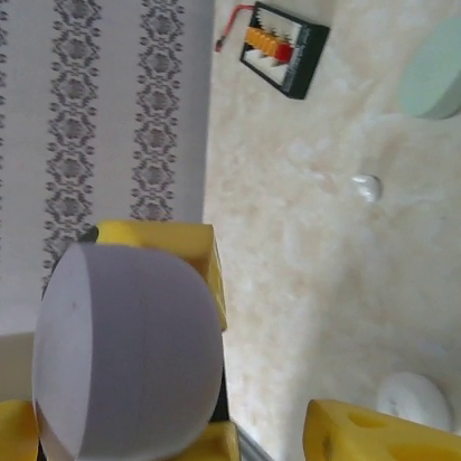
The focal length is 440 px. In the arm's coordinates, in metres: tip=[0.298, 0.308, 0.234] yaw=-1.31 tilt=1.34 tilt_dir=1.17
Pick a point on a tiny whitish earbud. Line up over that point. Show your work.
Tiny whitish earbud: pixel (366, 186)
Where the gripper would land: (210, 419)
Gap right in the picture ≈ -0.171 m (measured parallel to the ground, though from here the point appears right of the landing spot)
Gap up in the picture ≈ 0.134 m
Picture right, in the arm's axes = (cos(yaw), sin(yaw)) = (cos(-1.31), sin(-1.31)) = (0.258, -0.966)
Picture up, in the arm's axes = (-sin(yaw), cos(yaw)) = (0.966, 0.258)
Move = gap right × picture right + gap up × picture up = -0.171 × (0.258, -0.966) + 0.134 × (0.966, 0.258) = (0.085, 0.200) m
Target = tip + move = (0.298, 0.308) + (0.085, 0.200) = (0.383, 0.508) m
Length of the move = √(0.085² + 0.200²) = 0.217 m
Lined up already (within 0.02 m)? 0.217 ≥ 0.02, so no
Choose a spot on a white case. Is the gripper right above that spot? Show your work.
White case: pixel (414, 402)
Where the gripper would land: (210, 419)
Gap right in the picture ≈ -0.139 m (measured parallel to the ground, though from here the point appears right of the landing spot)
Gap up in the picture ≈ -0.023 m (measured parallel to the ground, though from here the point appears above the landing spot)
Picture right, in the arm's axes = (cos(yaw), sin(yaw)) = (cos(-1.31), sin(-1.31)) = (0.258, -0.966)
Picture up, in the arm's axes = (-sin(yaw), cos(yaw)) = (0.966, 0.258)
Move = gap right × picture right + gap up × picture up = -0.139 × (0.258, -0.966) + (-0.023) × (0.966, 0.258) = (-0.058, 0.128) m
Target = tip + move = (0.298, 0.308) + (-0.058, 0.128) = (0.240, 0.436) m
Length of the move = √((-0.058)² + 0.128²) = 0.141 m
Lined up (within 0.02 m)? 0.141 ≥ 0.02, so no
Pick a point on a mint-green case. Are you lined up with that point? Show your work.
Mint-green case: pixel (448, 52)
Where the gripper would land: (210, 419)
Gap right in the picture ≈ -0.077 m (measured parallel to the ground, though from here the point appears right of the landing spot)
Gap up in the picture ≈ 0.182 m
Picture right, in the arm's axes = (cos(yaw), sin(yaw)) = (cos(-1.31), sin(-1.31)) = (0.258, -0.966)
Picture up, in the arm's axes = (-sin(yaw), cos(yaw)) = (0.966, 0.258)
Move = gap right × picture right + gap up × picture up = -0.077 × (0.258, -0.966) + 0.182 × (0.966, 0.258) = (0.156, 0.121) m
Target = tip + move = (0.298, 0.308) + (0.156, 0.121) = (0.454, 0.429) m
Length of the move = √(0.156² + 0.121²) = 0.197 m
Lined up (within 0.02 m)? 0.197 ≥ 0.02, so no
